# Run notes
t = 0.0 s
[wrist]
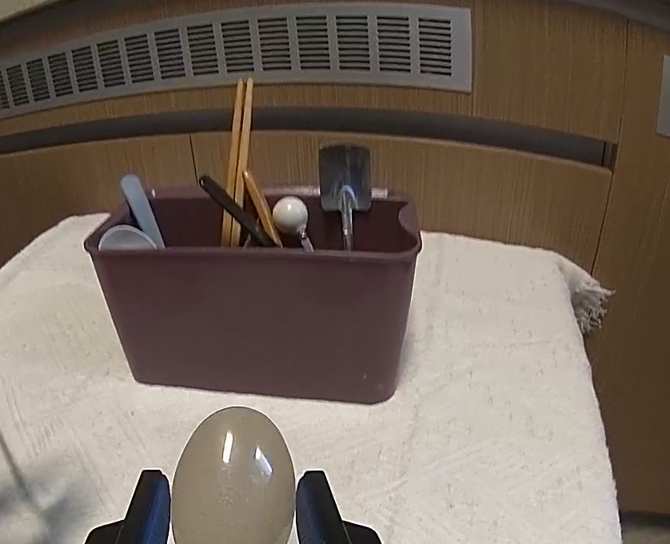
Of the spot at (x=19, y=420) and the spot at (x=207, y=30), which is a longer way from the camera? the spot at (x=207, y=30)
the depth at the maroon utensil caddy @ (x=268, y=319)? 0.269 m
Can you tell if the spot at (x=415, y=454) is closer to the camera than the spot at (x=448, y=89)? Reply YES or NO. YES
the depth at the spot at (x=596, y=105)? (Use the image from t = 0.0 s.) 0.408 m
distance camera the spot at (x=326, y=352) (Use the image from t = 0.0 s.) 0.279 m
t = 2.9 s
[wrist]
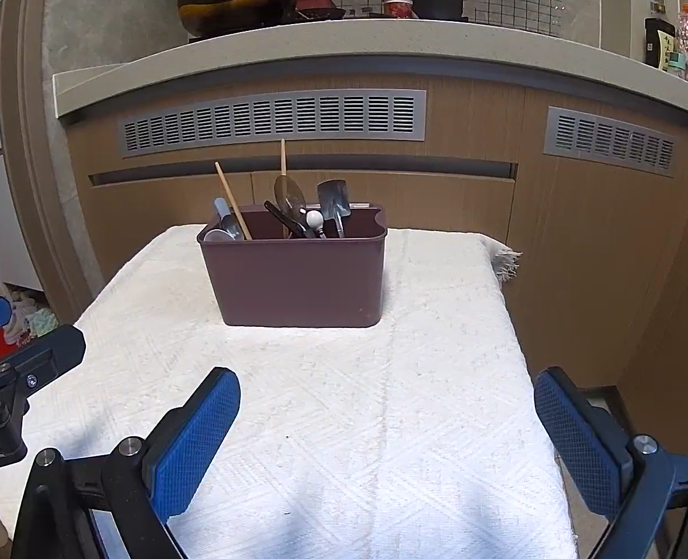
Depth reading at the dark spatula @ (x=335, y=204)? 0.375 m
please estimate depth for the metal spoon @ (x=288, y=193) 0.375 m
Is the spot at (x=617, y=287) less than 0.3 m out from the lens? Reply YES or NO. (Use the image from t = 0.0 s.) NO
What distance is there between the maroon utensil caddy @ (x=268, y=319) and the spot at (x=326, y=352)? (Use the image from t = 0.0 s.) 0.039 m
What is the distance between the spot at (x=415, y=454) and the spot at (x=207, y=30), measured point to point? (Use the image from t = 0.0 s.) 0.427 m
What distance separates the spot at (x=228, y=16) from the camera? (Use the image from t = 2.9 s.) 0.586 m
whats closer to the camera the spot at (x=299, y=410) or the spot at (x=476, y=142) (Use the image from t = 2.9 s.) the spot at (x=299, y=410)
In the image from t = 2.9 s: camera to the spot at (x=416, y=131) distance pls 0.496 m
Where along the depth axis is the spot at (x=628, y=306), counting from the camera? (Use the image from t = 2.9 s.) 0.575 m
